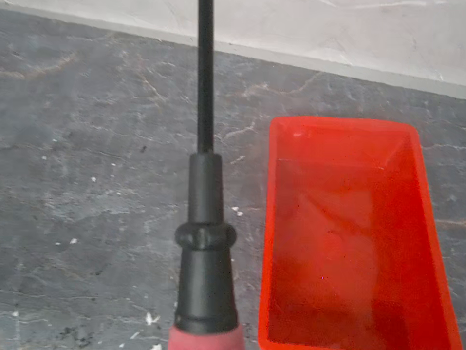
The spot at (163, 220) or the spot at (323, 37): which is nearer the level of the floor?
the spot at (163, 220)
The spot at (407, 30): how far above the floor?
0.053m
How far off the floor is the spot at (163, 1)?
0.035m
